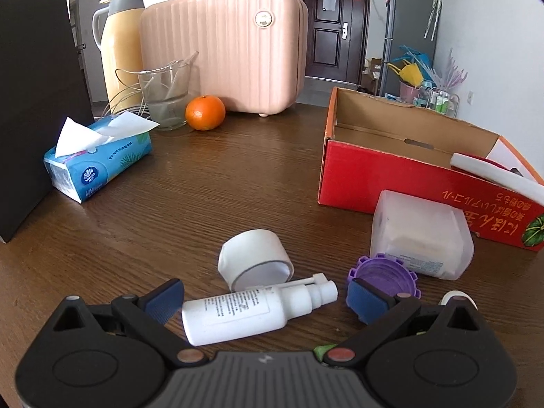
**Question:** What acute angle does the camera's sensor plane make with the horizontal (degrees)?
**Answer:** Approximately 51°

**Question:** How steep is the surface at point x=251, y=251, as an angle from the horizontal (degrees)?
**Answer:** Approximately 21°

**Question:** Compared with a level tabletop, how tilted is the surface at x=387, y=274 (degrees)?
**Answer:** Approximately 14°

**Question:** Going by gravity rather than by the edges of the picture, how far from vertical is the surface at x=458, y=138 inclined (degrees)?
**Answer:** Approximately 1°

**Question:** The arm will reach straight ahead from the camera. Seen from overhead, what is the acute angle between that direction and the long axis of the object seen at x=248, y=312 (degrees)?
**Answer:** Approximately 73°

